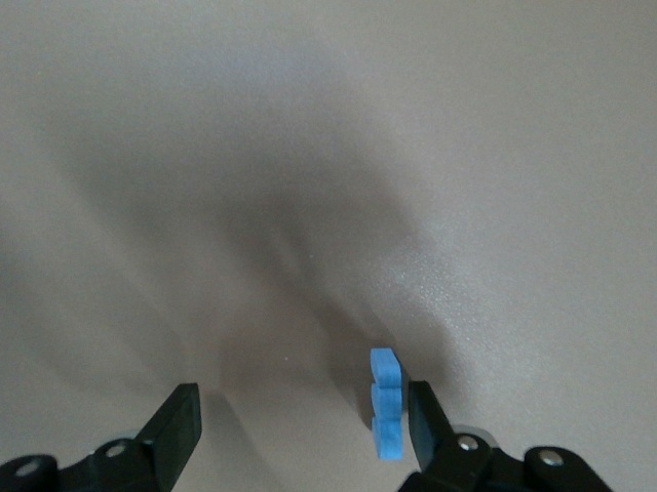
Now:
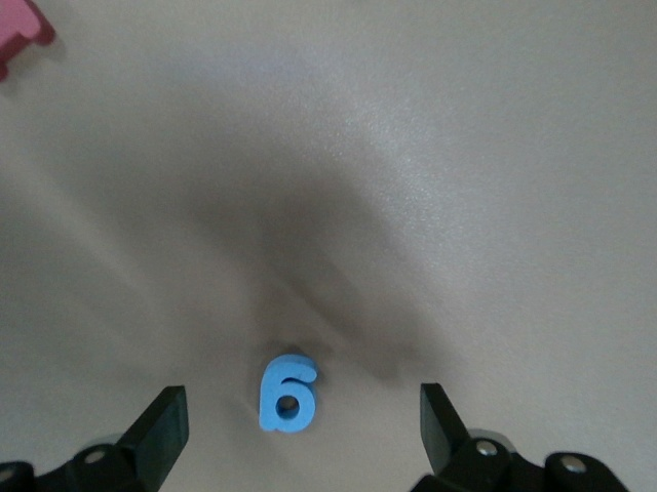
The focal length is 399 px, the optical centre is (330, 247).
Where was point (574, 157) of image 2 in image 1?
out of view
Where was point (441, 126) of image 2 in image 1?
out of view
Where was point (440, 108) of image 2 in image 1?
out of view
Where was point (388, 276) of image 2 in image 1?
out of view
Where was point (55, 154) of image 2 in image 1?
out of view
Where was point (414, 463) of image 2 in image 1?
out of view
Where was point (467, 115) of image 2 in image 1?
out of view
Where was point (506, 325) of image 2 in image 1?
out of view
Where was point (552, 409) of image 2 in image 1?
out of view
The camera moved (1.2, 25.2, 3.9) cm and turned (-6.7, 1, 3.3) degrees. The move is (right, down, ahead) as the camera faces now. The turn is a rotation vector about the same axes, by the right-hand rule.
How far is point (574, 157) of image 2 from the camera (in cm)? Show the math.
In image 1: out of view, so can't triangulate
Depth by eye ≈ 15.8 cm
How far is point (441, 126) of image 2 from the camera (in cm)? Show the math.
In image 1: out of view, so can't triangulate
Depth by eye ≈ 15.6 cm
